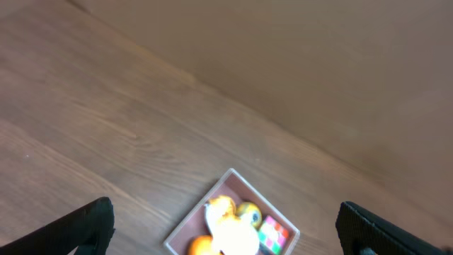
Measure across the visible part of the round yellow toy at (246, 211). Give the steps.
Physical span ≈ 5.6 cm
Opposite edges: (239, 207), (261, 220)
Span in pixels = √((261 - 239)² + (220 - 207)²) = 26 px
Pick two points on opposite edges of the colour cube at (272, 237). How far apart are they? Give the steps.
Physical span ≈ 5.9 cm
Opposite edges: (259, 231), (284, 243)
Span in pixels = √((284 - 259)² + (243 - 231)²) = 28 px
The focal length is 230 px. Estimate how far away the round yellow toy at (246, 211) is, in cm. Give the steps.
Depth = focal length · physical span / span in pixels = 230 · 5.6 / 26 = 49.5 cm
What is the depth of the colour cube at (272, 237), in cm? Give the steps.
Depth = focal length · physical span / span in pixels = 230 · 5.9 / 28 = 48.5 cm
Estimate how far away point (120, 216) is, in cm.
47.0
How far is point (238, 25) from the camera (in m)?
0.503
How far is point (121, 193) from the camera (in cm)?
48.9
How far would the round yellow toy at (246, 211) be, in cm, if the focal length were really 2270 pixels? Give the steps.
Depth = focal length · physical span / span in pixels = 2270 · 5.6 / 26 = 488.9 cm
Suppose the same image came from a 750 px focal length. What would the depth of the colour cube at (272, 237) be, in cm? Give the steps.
Depth = focal length · physical span / span in pixels = 750 · 5.9 / 28 = 158.0 cm
